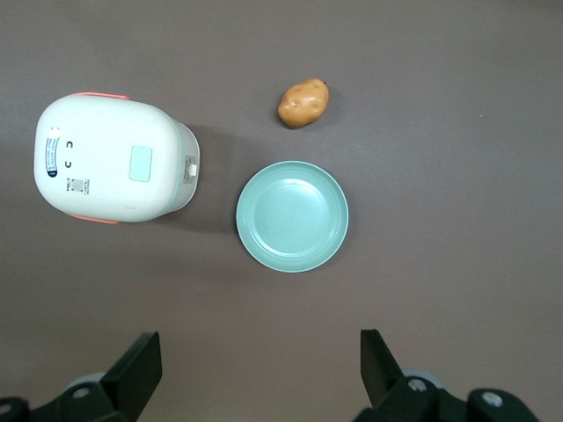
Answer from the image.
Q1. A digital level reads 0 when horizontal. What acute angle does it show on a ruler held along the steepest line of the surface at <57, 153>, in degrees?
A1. 1 deg

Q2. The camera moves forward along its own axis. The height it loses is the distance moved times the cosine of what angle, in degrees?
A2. 5 deg

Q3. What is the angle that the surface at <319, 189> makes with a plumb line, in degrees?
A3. 74 deg

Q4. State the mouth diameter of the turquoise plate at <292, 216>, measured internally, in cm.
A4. 18.5 cm

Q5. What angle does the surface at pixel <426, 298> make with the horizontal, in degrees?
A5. 0 deg

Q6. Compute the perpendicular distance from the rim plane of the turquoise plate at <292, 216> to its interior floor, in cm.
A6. 1.5 cm

